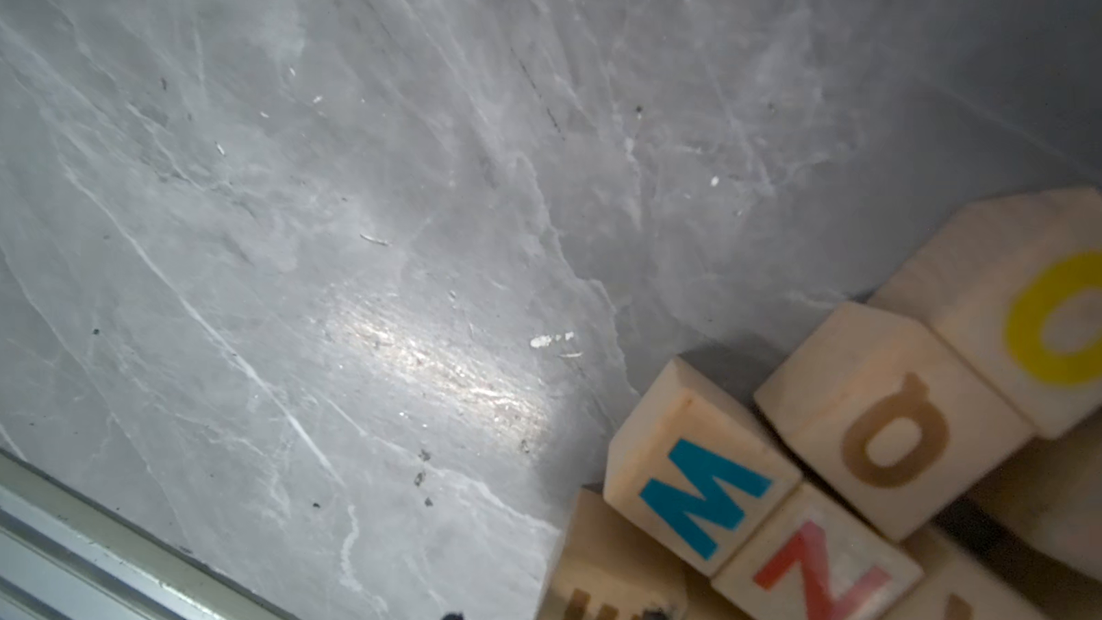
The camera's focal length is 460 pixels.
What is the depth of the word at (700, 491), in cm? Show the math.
Real span: about 1.8 cm
Edge pixels: (671, 527), (727, 460)
Apparent span = sqrt((727 - 671)^2 + (527 - 460)^2) = 87 px
Distance from the camera = focal length * real span / apparent span = 460 * 1.8 / 87 = 9.5 cm
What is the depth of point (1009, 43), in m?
0.090
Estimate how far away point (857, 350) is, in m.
0.089
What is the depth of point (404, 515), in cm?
14.2
